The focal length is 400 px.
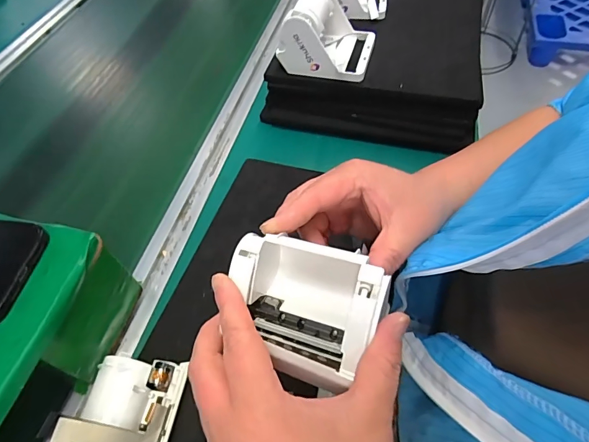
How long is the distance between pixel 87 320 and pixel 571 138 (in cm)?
36.5

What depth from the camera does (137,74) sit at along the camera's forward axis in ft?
2.27

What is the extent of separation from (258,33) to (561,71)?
160.0 centimetres

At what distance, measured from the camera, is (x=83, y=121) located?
24.71 inches

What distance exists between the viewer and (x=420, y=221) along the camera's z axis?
271 mm

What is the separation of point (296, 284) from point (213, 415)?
0.09 metres

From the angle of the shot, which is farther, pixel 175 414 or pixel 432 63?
pixel 432 63

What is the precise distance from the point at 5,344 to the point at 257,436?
0.653 ft

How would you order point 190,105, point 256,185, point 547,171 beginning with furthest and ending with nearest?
point 190,105 > point 256,185 > point 547,171

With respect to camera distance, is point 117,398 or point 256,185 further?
point 256,185

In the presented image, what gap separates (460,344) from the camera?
0.714ft

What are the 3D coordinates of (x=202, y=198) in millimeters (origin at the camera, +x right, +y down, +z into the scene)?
(-108, -27, 456)

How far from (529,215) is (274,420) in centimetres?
17.1

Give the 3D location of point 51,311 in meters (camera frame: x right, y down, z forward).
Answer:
(-0.175, 0.064, 0.287)

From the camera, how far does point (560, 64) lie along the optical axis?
1761mm

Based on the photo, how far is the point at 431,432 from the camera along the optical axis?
0.23m

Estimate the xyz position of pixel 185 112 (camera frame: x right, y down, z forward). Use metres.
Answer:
(-0.204, -0.206, 0.724)

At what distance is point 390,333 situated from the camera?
0.21m

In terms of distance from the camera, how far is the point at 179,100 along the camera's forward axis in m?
0.73

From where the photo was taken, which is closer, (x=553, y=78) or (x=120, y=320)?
(x=120, y=320)

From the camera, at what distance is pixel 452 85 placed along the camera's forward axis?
1.443 feet

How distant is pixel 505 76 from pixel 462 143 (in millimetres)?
1580

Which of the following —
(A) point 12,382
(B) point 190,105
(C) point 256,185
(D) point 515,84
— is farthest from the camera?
(D) point 515,84
